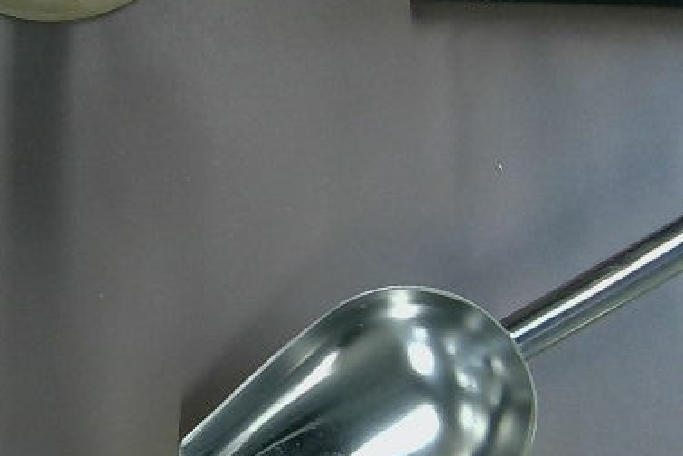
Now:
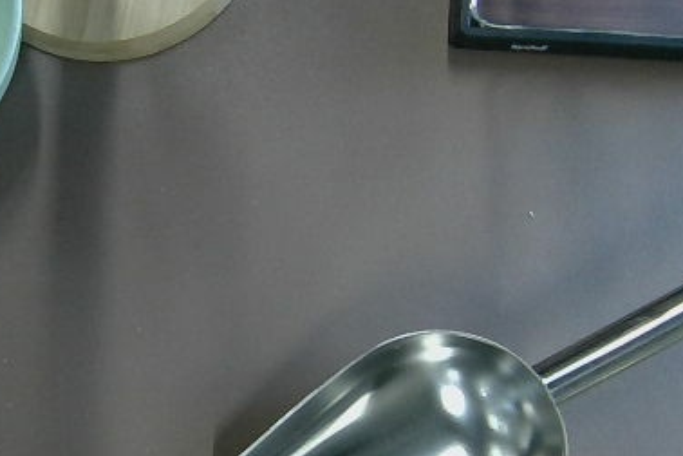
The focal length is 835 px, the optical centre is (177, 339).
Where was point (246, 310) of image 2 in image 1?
[210, 273]
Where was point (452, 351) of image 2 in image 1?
[419, 308]
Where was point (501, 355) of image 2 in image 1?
[469, 311]
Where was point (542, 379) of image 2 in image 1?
[510, 333]
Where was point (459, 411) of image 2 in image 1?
[428, 370]
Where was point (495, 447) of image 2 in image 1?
[465, 405]
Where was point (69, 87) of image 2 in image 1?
[22, 49]
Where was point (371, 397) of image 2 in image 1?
[338, 356]
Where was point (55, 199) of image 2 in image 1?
[11, 165]
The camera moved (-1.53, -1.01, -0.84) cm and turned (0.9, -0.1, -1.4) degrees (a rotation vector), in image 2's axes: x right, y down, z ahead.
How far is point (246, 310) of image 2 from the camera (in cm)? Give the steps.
Same point in image 1: (210, 273)
Lens distortion: small
With the camera's turn undone = (210, 273) rotated by (-0.9, 0.1, 1.4) degrees = (213, 287)
Shift in x = 213 − 246 = -33 px
Pixels from centre = 213 − 177 = 36 px
Depth = (focal length × move right − pixels from centre × move ahead) / shift = (835 × (-1.53) − 36 × (-0.84)) / (-33) = (-1277.55 − (-30.24)) / (-33) = -1247.31 / (-33) = 37.8 cm
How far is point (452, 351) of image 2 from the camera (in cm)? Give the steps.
Same point in image 1: (419, 308)
Lens distortion: small
With the camera's turn undone = (419, 308) rotated by (-0.9, 0.1, 1.4) degrees = (421, 327)
Shift in x = 421 − 452 = -31 px
Pixels from centre = 421 − 177 = 244 px
Depth = (focal length × move right − pixels from centre × move ahead) / shift = (835 × (-1.53) − 244 × (-0.84)) / (-31) = (-1277.55 − (-204.96)) / (-31) = -1072.59 / (-31) = 34.6 cm
